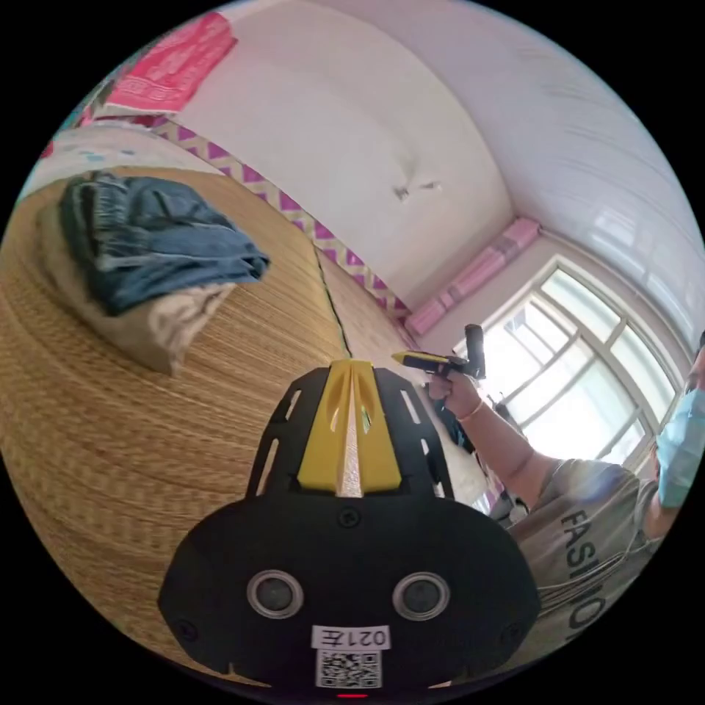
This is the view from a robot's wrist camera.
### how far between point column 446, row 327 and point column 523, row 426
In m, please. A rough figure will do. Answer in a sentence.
It comes to 1.8 metres.

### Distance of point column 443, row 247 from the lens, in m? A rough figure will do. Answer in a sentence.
It's 2.8 metres away.

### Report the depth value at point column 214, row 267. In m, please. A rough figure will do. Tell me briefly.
Estimated at 0.4 metres.

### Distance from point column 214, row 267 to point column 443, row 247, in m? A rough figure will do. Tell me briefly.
About 3.3 metres.

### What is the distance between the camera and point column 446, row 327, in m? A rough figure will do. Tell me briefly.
Estimated at 3.1 metres.

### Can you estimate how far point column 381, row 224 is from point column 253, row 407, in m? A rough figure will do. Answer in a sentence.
The distance is about 2.9 metres.

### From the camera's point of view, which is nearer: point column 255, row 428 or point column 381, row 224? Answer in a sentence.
Point column 255, row 428 is closer to the camera.

